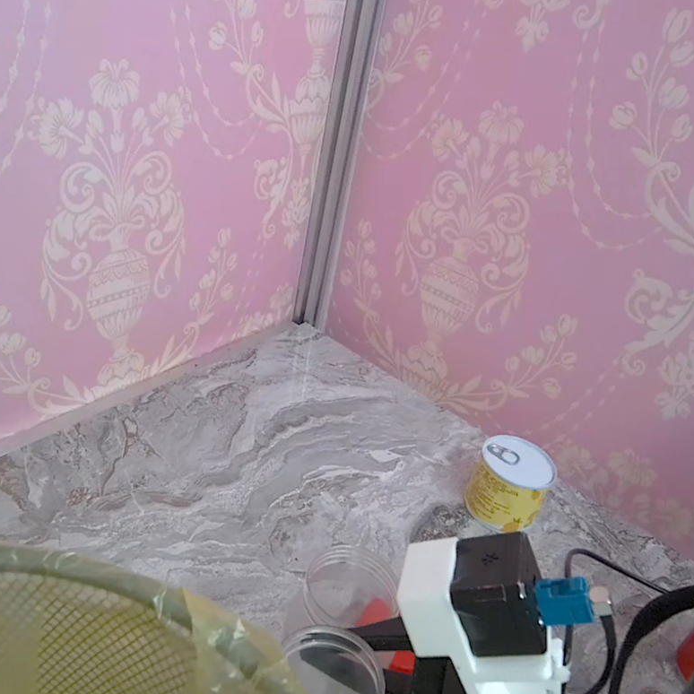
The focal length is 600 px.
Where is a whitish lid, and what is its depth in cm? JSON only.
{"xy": [521, 464], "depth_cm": 60.9}
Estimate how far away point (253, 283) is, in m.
0.828
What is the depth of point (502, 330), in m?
0.748
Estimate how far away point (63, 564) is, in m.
0.187
